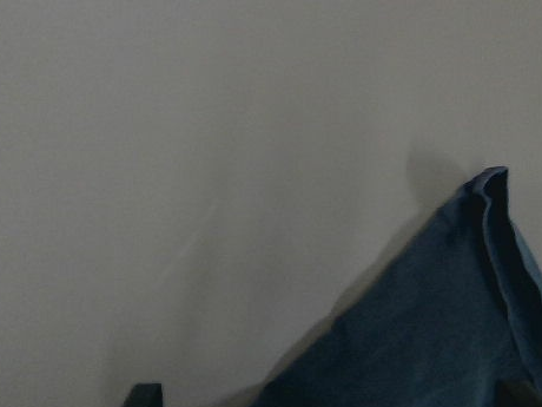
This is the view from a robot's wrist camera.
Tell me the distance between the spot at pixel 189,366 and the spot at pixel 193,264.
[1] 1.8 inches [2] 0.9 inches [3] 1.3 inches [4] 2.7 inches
[1]
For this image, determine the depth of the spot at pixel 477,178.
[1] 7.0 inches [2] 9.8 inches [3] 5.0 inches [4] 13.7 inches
[4]
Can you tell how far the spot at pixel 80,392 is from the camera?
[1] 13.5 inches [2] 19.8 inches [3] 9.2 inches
[3]
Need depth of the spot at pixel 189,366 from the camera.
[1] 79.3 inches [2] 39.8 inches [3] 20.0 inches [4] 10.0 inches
[4]
